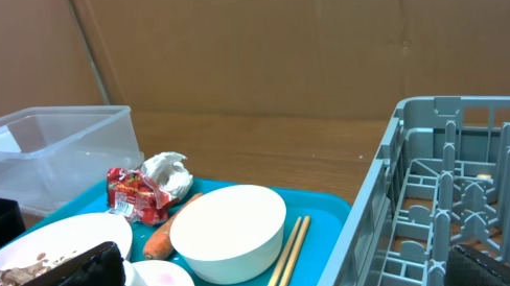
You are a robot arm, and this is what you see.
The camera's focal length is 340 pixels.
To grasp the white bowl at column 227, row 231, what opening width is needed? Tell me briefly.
I'd estimate 0.110m.
